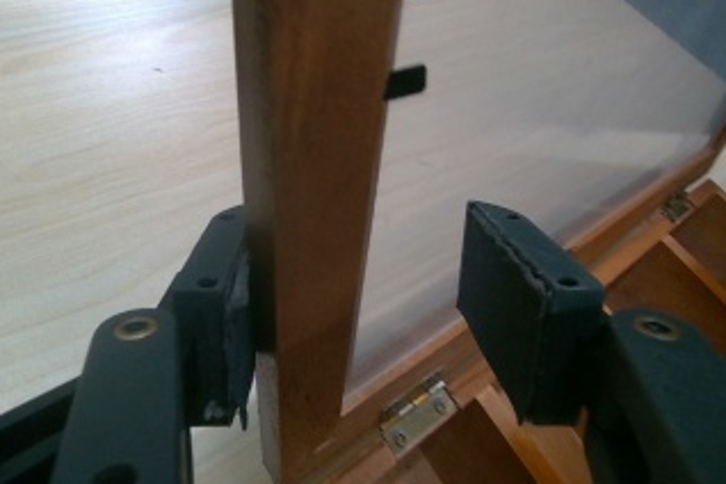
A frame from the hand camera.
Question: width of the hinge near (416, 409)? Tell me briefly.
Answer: Around 1.0 centimeters, I'd say.

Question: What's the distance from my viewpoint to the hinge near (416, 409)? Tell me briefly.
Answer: 12.4 centimeters.

